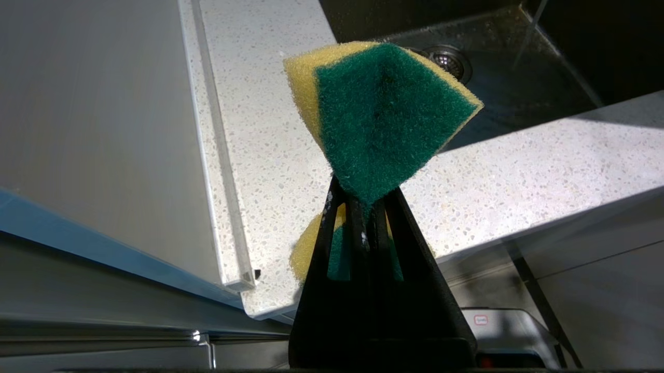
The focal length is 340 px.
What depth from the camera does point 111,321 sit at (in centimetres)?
18.6

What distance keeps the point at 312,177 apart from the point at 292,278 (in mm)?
101

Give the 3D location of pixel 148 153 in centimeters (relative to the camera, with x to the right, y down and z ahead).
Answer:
(-10.6, -2.1, 19.3)

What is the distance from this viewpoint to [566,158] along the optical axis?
0.340 meters

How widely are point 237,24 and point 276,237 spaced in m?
0.297

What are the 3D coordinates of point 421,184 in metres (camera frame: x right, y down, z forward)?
(0.088, -0.006, 0.334)

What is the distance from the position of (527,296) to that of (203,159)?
1.070 m

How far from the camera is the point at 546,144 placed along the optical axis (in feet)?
1.140

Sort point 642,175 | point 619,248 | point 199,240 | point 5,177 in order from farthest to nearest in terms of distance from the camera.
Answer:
point 619,248 > point 642,175 > point 199,240 > point 5,177

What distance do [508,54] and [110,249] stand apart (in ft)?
2.553

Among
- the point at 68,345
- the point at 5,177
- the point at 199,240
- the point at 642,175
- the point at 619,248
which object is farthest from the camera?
the point at 619,248

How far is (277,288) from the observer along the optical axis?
0.299 meters

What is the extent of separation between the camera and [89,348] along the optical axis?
17.2 cm

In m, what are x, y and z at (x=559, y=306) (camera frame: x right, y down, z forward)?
(0.642, 0.330, 0.938)

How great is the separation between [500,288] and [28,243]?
3.759 ft

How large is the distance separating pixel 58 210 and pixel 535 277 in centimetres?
116.7

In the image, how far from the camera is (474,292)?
103.0 cm

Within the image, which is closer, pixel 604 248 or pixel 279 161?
pixel 279 161

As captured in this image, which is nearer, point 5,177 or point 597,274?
point 5,177

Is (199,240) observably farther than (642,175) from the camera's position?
No

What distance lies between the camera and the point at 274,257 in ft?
1.017

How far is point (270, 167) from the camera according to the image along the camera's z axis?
1.145 ft

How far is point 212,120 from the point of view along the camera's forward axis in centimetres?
32.5
